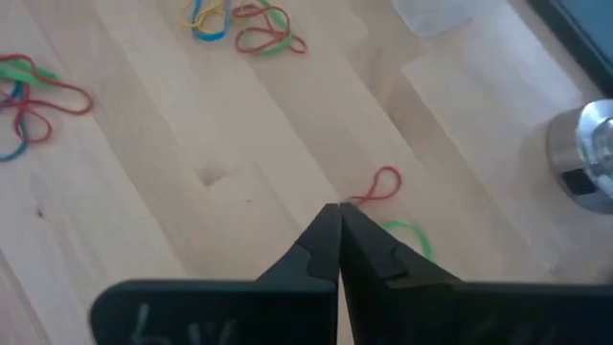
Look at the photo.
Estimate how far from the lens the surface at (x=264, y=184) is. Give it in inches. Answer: 10.7
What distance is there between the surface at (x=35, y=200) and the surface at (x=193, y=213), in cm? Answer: 11.3
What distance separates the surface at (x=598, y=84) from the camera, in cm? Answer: 40.1
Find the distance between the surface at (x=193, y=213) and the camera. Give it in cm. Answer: 25.2
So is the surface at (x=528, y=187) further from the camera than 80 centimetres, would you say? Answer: No
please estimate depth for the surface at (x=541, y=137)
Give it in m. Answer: 0.359
